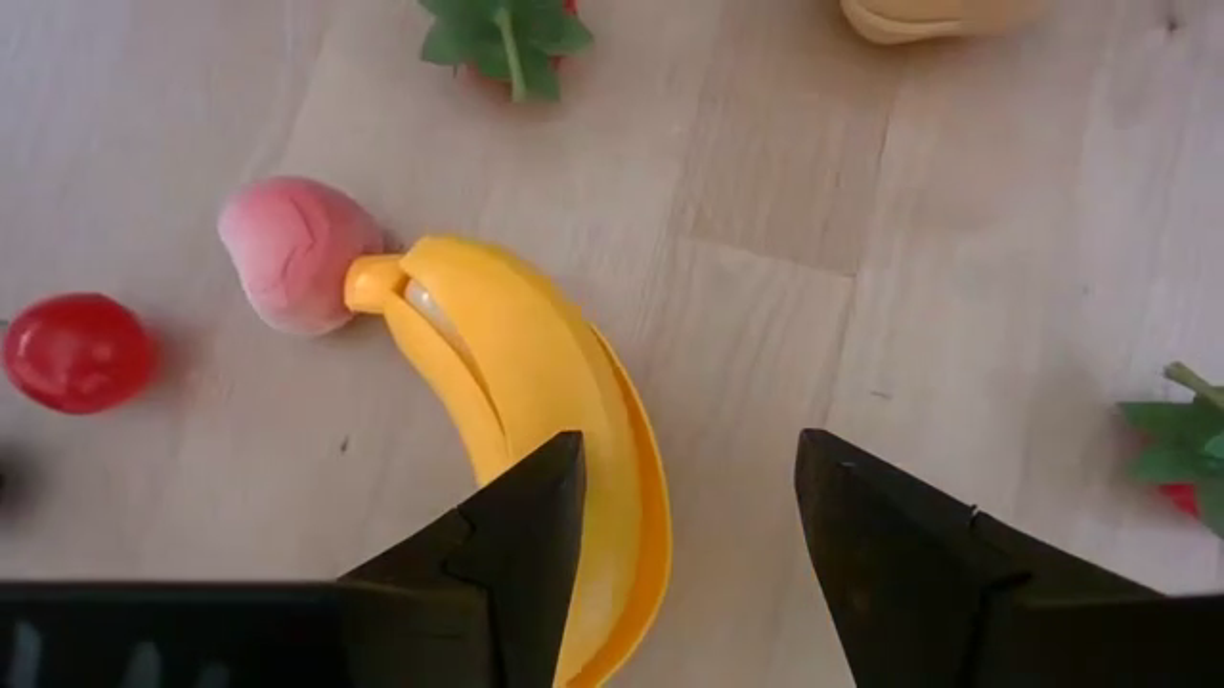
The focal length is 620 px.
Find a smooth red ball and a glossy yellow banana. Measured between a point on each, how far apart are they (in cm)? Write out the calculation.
Smooth red ball: pixel (77, 352), depth ≈ 12.1 cm
Glossy yellow banana: pixel (526, 400), depth ≈ 11.1 cm
Offset in the image plane ≈ 9.1 cm
Depth offset = 12.1 - 11.1 = 1.0 cm
Straight-line distance = √(offset in the image plane² + depth offset²) = √(9.1² + 1.0²) = 9.2 cm
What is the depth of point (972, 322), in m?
0.144
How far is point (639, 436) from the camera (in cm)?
12.1
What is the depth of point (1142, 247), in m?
0.147
